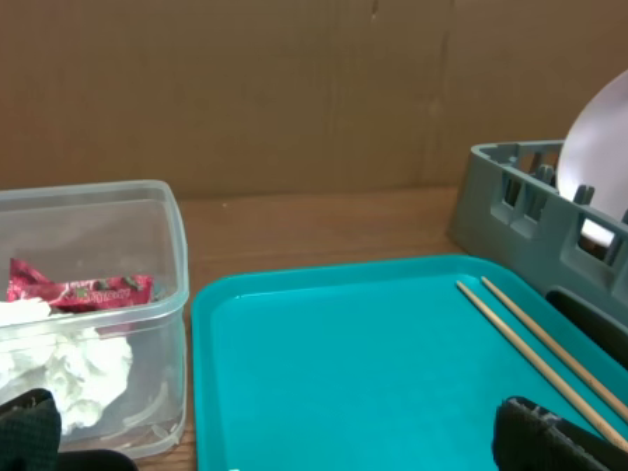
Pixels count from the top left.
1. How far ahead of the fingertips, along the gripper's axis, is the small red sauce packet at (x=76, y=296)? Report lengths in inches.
Roughly 8.7in
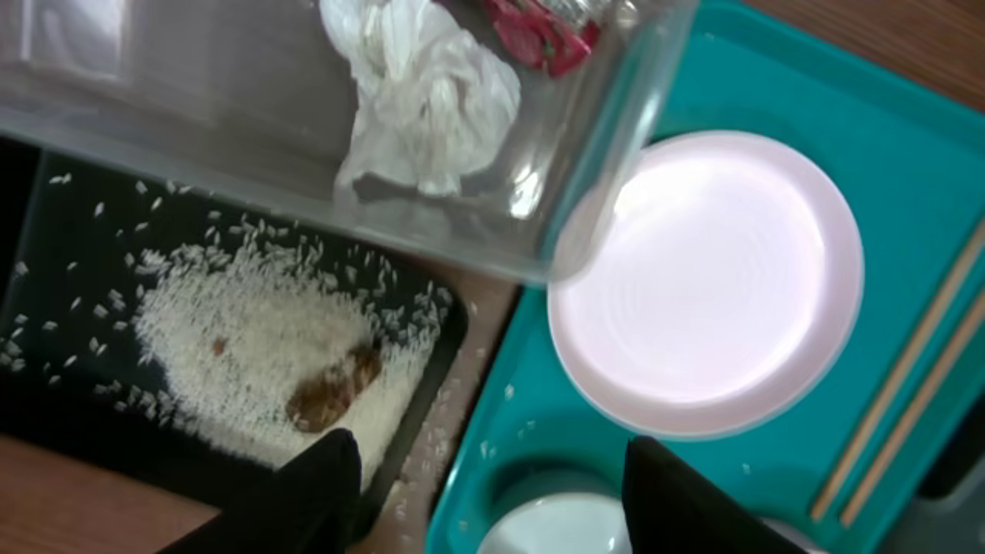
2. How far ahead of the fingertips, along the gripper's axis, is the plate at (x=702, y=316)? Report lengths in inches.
Roughly 7.9in
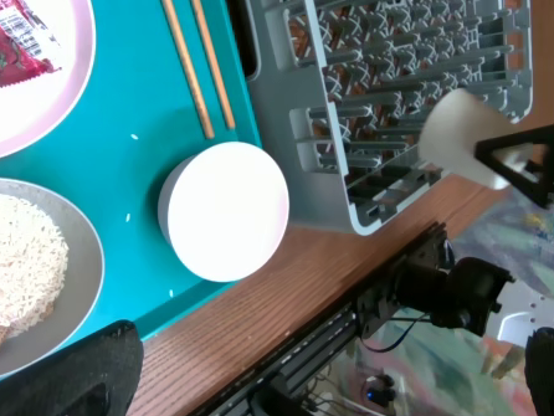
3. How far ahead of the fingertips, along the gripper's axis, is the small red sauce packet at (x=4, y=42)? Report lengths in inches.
Roughly 7.2in
